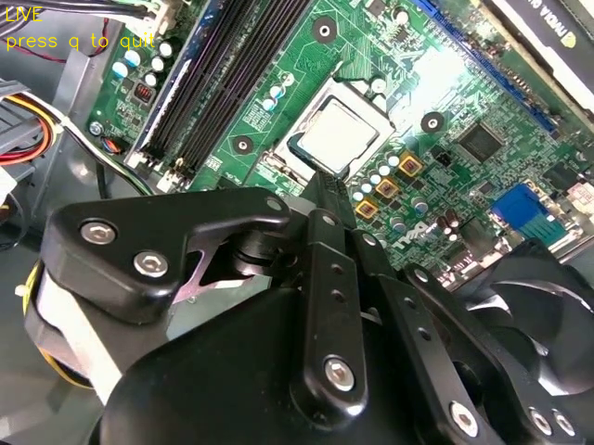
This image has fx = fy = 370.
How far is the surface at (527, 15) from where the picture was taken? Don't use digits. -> eleven centimetres
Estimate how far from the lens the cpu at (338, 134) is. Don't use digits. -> twenty centimetres
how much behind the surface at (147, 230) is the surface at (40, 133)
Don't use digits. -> eleven centimetres
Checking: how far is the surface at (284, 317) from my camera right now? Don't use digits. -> eight centimetres
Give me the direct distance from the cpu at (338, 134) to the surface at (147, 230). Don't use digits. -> fourteen centimetres
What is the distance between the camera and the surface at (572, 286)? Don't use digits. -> sixteen centimetres
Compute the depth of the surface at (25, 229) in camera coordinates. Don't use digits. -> nineteen centimetres
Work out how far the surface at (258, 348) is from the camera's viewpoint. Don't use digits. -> seven centimetres
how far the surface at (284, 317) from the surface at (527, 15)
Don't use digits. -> eleven centimetres
